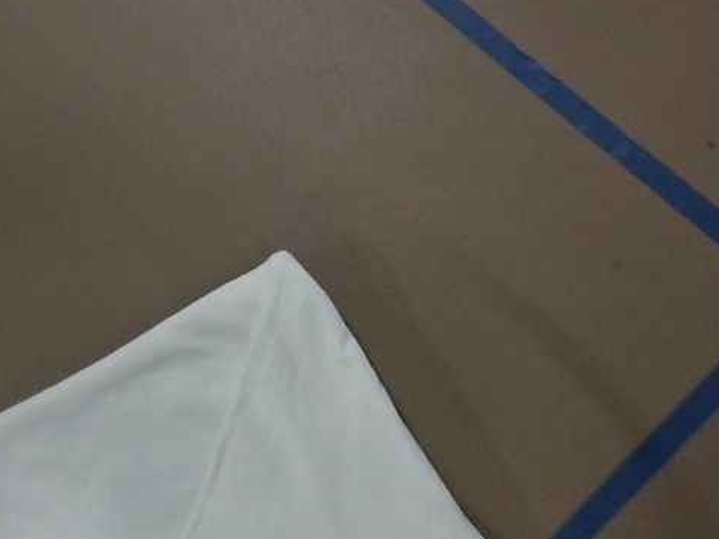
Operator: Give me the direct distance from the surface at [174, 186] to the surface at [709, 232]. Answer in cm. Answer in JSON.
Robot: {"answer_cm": 21.0}
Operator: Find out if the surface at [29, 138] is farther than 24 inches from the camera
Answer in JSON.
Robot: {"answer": false}
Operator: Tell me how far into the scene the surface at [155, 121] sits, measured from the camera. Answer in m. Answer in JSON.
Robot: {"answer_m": 0.300}
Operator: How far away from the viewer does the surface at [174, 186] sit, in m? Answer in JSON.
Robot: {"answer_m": 0.295}
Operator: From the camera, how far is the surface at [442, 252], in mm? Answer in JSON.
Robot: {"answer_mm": 274}
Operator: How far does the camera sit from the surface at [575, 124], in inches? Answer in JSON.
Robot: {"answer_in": 10.7}
